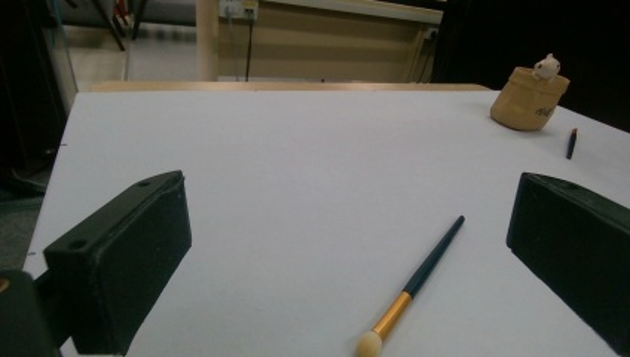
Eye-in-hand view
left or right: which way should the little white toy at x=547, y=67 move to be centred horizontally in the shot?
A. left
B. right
A.
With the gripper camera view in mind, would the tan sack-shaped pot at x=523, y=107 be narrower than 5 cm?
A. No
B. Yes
A.
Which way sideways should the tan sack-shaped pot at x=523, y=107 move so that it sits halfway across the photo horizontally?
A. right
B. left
B.
